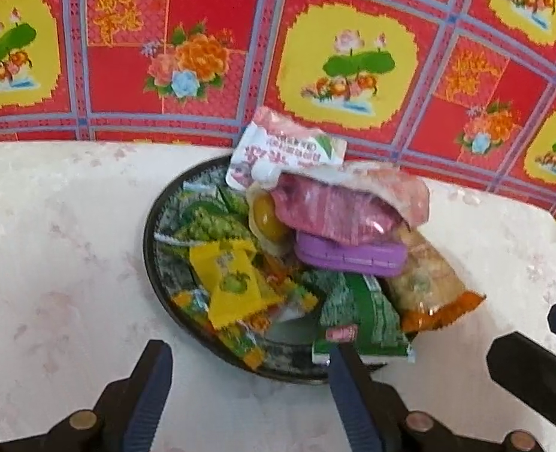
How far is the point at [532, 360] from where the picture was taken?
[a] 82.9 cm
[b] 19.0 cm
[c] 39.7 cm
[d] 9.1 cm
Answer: [d] 9.1 cm
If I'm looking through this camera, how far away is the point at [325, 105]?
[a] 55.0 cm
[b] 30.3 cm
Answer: [b] 30.3 cm
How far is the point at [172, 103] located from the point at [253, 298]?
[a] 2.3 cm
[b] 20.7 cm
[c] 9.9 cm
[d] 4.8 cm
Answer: [b] 20.7 cm
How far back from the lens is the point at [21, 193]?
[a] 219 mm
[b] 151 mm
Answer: [a] 219 mm
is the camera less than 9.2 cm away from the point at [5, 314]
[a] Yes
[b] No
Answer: [b] No
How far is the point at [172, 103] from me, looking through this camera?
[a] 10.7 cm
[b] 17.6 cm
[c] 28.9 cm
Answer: [c] 28.9 cm
